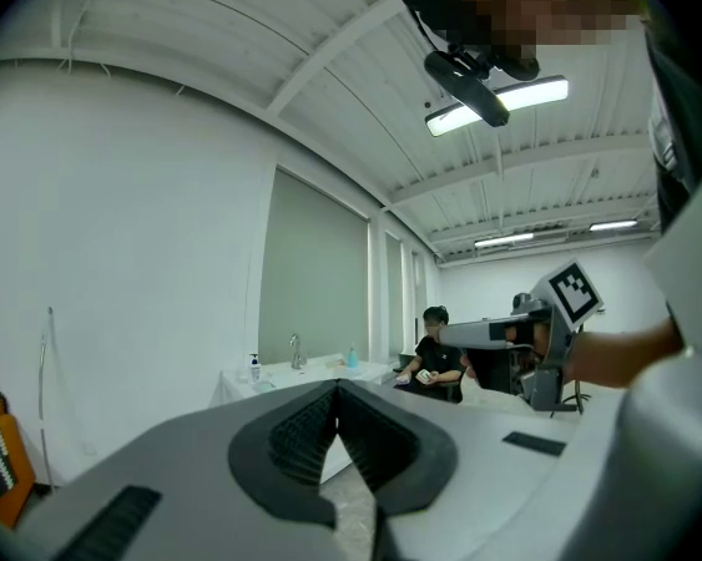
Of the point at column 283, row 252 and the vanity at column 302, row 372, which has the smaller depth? vanity at column 302, row 372
